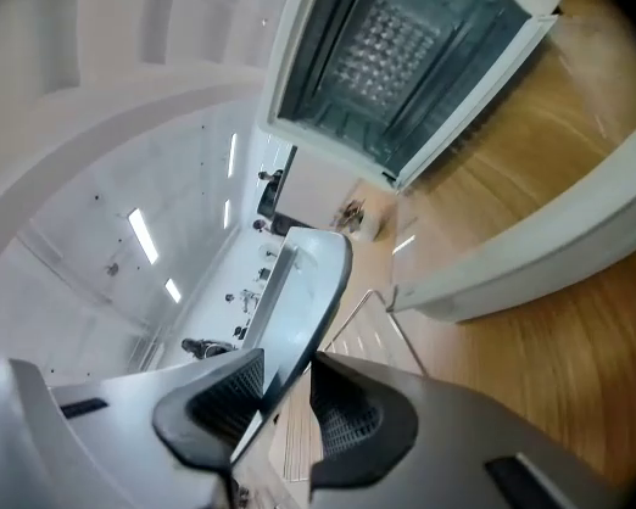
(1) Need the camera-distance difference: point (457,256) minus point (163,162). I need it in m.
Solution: -2.41 metres
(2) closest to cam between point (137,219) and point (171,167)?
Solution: point (137,219)
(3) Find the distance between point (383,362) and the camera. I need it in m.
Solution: 0.19 metres
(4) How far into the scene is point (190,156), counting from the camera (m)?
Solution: 3.27 metres
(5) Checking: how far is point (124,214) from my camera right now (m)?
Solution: 2.08 metres
